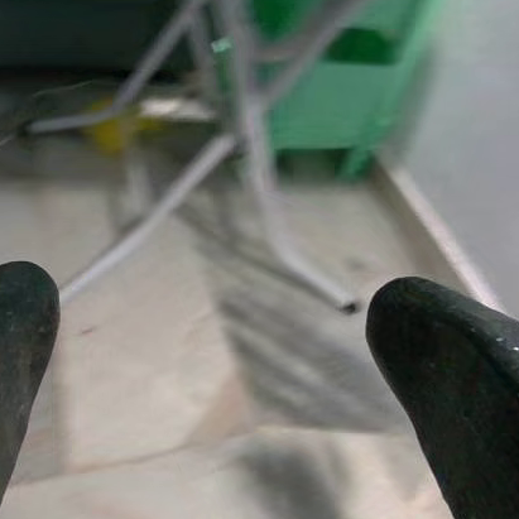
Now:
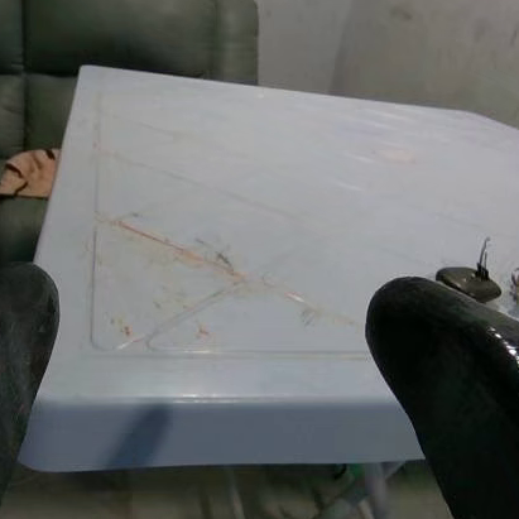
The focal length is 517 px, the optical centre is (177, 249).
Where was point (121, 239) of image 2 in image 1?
out of view
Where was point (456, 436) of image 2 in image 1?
on the gripper
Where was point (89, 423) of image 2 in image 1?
out of view
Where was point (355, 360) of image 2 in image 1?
out of view
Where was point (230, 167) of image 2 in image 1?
out of view
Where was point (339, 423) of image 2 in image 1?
out of view
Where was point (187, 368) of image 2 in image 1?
out of view
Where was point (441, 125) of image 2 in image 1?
out of view
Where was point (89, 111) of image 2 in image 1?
out of view
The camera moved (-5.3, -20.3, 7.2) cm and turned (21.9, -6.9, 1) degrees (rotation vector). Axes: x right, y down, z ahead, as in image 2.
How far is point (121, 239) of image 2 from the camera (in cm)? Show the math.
Same point in image 1: out of view, so can't triangulate
Depth ≈ 33.2 cm
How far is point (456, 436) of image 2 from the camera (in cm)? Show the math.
Same point in image 1: it moves with the camera, so can't triangulate
Depth ≈ 7.6 cm
